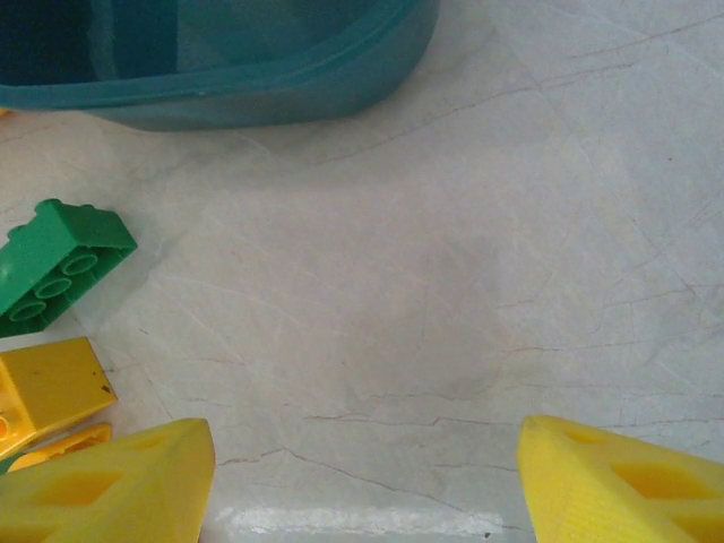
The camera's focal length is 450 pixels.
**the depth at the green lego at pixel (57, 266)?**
0.169 m

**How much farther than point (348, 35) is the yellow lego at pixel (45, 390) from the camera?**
0.064 m

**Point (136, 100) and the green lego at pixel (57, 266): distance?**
0.094 m

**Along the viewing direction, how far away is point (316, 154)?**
0.169 m

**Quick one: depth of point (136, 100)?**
0.110 m

